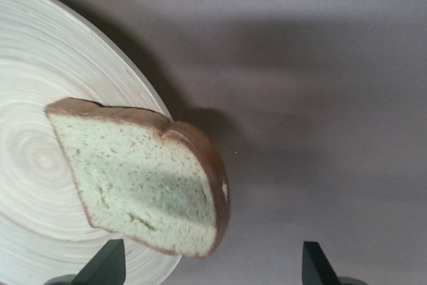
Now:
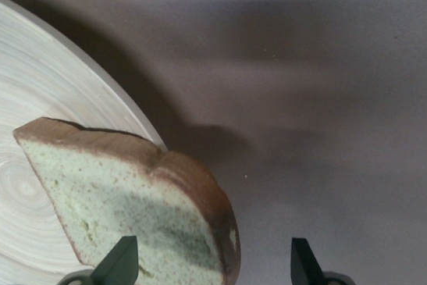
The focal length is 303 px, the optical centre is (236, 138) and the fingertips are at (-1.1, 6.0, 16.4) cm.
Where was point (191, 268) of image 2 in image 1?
[190, 217]
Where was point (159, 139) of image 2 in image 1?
[168, 113]
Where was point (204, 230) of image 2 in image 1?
[203, 181]
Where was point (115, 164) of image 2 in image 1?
[134, 129]
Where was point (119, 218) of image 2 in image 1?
[132, 178]
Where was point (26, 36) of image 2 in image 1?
[66, 28]
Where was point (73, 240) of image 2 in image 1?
[87, 205]
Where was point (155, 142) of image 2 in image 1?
[165, 115]
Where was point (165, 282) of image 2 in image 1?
[168, 233]
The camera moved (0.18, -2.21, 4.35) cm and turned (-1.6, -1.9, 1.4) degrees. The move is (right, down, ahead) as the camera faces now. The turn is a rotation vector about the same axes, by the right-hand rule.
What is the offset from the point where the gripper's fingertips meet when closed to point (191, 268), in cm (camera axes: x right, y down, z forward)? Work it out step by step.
Same point in image 1: (190, 217)
Lens distortion: small
Without the rotation = (190, 217) rotated by (1.6, 1.9, -1.4) degrees = (202, 209)
Shift in y = 209 - 268 = -59 px
Pixels from centre = 209 - 138 = 71 px
Depth = (focal length · move down - pixels from centre · move ahead) / shift = (303 · (-2.21) - 71 · 4.35) / (-59) = (-669.63 - 308.85) / (-59) = -978.48 / (-59) = 16.6 cm
Right of the camera = (x - centre x) · depth / focal length = (191 - 236) · 16.6 / 303 = -2.5 cm
Down from the camera = (y - centre y) · depth / focal length = (268 - 138) · 16.6 / 303 = 7.1 cm
Offset = (right, down, depth) - fingertips = (-2.5, 7.1, 16.6) - (-1.1, 6.0, 16.4) = (-1.4, 1.1, 0.2) cm
Would closing now pinch that exact spot? maybe
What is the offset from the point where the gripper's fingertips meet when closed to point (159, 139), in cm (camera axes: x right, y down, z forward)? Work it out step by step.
Same point in image 1: (168, 113)
Lens distortion: small
Without the rotation = (168, 113) rotated by (1.6, 1.9, -1.4) degrees = (178, 106)
Shift in y = 106 - 139 = -33 px
Pixels from centre = 106 - 138 = -32 px
Depth = (focal length · move down - pixels from centre · move ahead) / shift = (303 · (-2.21) - (-32) · 4.35) / (-33) = (-669.63 - (-139.2)) / (-33) = -530.43 / (-33) = 16.1 cm
Right of the camera = (x - centre x) · depth / focal length = (159 - 236) · 16.1 / 303 = -4.1 cm
Down from the camera = (y - centre y) · depth / focal length = (139 - 138) · 16.1 / 303 = 0.1 cm
Offset = (right, down, depth) - fingertips = (-4.1, 0.1, 16.1) - (-1.1, 6.0, 16.4) = (-3.0, -5.9, -0.3) cm
Would closing now pinch that exact spot? no
